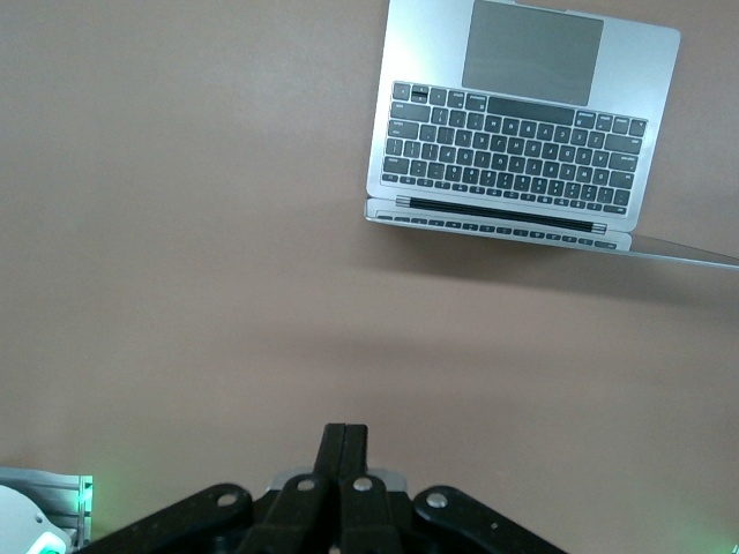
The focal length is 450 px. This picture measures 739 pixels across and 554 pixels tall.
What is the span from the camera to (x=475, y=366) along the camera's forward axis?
20.51 inches

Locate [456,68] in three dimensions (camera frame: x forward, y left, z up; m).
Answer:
(0.454, -0.085, 0.218)

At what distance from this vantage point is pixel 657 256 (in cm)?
41.6

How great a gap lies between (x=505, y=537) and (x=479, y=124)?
0.437 meters

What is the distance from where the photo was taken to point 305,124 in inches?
18.31

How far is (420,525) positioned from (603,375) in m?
0.499

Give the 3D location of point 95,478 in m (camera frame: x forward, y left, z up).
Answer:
(0.534, 0.335, -0.236)

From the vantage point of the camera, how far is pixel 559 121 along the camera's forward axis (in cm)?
46.7

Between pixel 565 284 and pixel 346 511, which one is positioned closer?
pixel 346 511

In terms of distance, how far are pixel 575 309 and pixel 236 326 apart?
1.271ft

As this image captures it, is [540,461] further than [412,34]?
Yes

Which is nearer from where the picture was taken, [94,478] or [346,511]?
[346,511]

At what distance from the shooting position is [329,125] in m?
0.466

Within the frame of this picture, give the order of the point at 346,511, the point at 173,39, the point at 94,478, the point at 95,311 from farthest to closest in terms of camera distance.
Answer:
the point at 94,478 > the point at 95,311 > the point at 173,39 > the point at 346,511

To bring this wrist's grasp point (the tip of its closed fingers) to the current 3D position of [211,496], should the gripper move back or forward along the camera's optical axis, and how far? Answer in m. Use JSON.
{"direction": "back", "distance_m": 0.055}

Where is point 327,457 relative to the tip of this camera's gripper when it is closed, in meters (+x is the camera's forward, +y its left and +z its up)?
(-0.029, 0.004, 0.009)

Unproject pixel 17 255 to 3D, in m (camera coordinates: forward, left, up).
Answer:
(0.481, 0.385, 0.029)

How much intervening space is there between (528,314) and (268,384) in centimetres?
31.0

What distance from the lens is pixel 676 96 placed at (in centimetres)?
47.1

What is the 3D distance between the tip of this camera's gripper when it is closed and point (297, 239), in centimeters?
34.9

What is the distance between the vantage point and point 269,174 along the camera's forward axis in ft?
1.554

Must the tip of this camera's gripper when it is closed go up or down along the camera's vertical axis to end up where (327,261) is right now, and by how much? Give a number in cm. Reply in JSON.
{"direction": "up", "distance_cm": 8.5}

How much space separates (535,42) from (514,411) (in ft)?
1.336

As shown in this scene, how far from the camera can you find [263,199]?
47.8cm

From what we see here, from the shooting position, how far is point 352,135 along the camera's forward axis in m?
0.469

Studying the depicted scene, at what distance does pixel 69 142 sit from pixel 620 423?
697 millimetres

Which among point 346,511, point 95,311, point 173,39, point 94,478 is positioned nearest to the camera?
point 346,511
